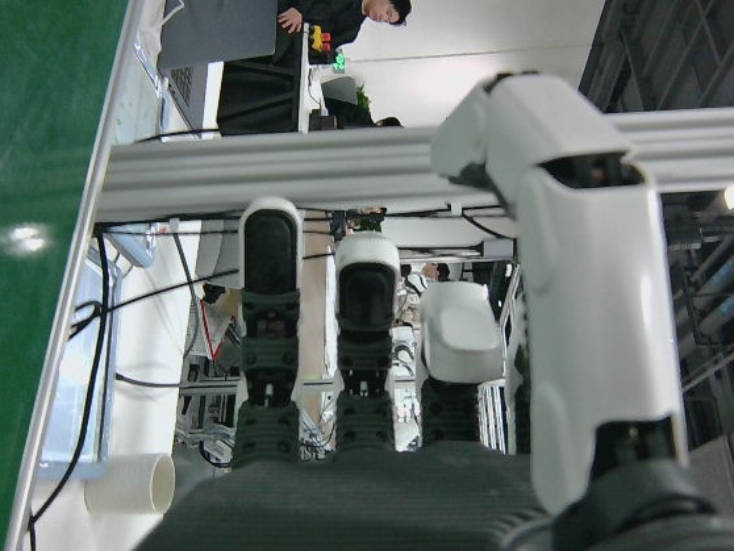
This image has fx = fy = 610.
For this image, determine the depth of the spot at pixel (x=50, y=33).
1. 298 millimeters 2. 156 millimeters
1

If I drew a straight line from the spot at pixel (x=337, y=163) to the spot at pixel (x=351, y=374), how long would it be?
1. 66 millimeters 2. 299 millimeters 3. 31 millimeters 4. 141 millimeters
2

What is the depth value of the spot at pixel (x=351, y=374)?
1. 148 millimeters 2. 224 millimeters
2

depth of the spot at pixel (x=112, y=537)
1. 325 millimeters 2. 544 millimeters 3. 912 millimeters
3

